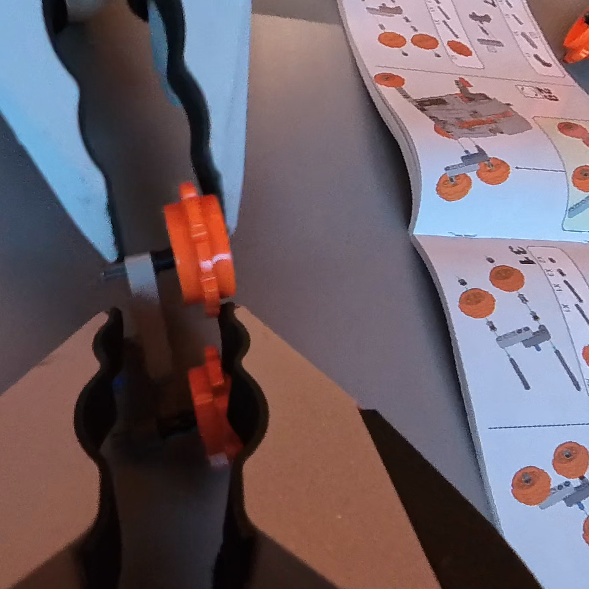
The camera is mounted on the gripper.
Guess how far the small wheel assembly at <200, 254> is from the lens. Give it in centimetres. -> 13.2 cm from the camera.
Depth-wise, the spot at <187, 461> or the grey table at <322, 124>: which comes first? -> That's the spot at <187, 461>.
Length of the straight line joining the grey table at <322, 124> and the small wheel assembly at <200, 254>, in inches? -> It comes to 5.3 in.
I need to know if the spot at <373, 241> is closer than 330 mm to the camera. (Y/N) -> Y
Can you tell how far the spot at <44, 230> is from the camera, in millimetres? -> 164 mm.
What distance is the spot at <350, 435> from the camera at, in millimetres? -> I'd estimate 91 mm.
